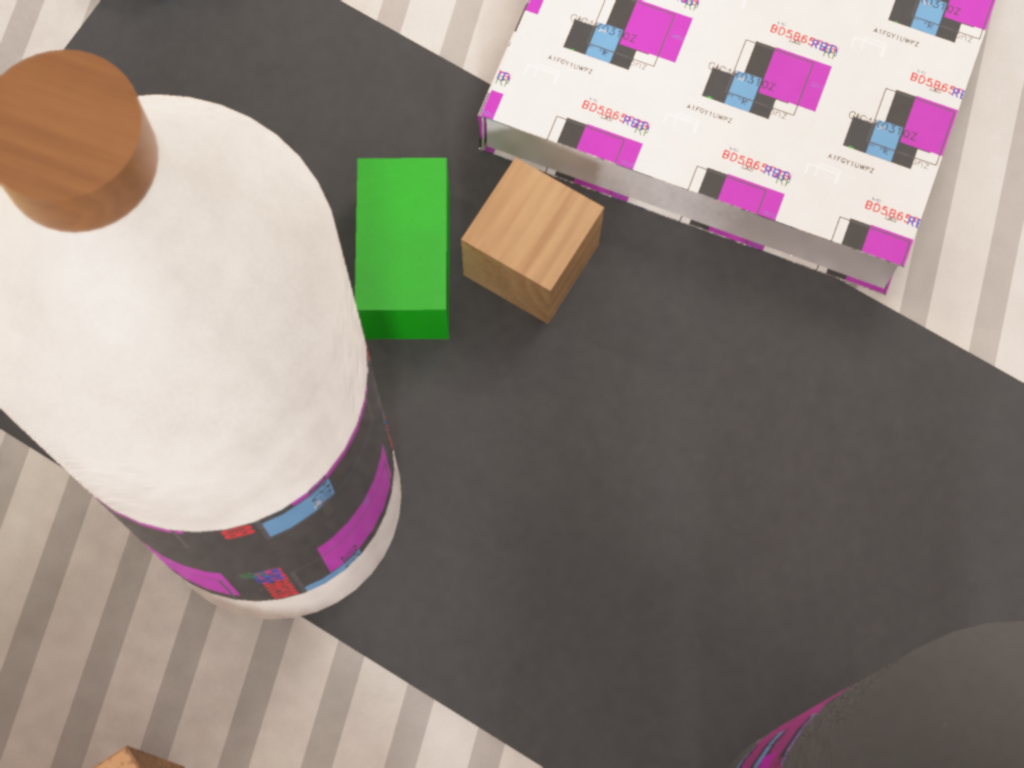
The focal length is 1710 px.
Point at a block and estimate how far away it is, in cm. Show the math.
Pixel: (531, 240)
Edge pixels: (499, 294), (563, 184)
Size in the image = √((563 - 499)² + (294 - 184)²) = 127 px
Actual size ≈ 4.8 cm
Distance from the camera = focal length × actual size / size in the image = 1710 × 4.8 / 127 = 64.6 cm
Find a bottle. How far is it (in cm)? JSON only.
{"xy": [189, 336], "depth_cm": 35.2}
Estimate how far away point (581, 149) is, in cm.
61.3
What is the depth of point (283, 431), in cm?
39.5
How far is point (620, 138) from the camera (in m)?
0.615
